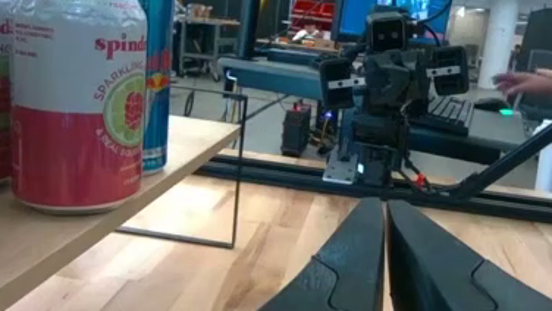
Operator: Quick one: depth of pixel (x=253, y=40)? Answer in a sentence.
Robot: In camera coordinates, pixel (x=253, y=40) has a depth of 130.1 centimeters.
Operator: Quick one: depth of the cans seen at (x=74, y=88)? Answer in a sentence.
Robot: In camera coordinates, the cans seen at (x=74, y=88) has a depth of 24.8 centimeters.
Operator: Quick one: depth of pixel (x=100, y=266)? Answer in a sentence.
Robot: In camera coordinates, pixel (x=100, y=266) has a depth of 51.4 centimeters.
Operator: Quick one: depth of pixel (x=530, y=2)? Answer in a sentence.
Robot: In camera coordinates, pixel (x=530, y=2) has a depth of 370.3 centimeters.
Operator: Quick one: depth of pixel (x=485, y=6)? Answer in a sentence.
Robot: In camera coordinates, pixel (x=485, y=6) has a depth of 377.2 centimeters.
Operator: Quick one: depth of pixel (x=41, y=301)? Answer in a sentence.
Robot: In camera coordinates, pixel (x=41, y=301) has a depth of 45.1 centimeters.
